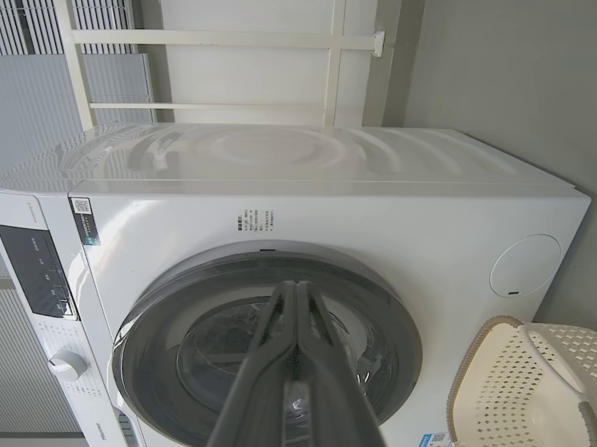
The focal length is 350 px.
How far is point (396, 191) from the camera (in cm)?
43.2
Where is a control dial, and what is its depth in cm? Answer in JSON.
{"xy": [68, 364], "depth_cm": 53.3}
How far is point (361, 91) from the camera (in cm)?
114.3
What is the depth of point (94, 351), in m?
0.530
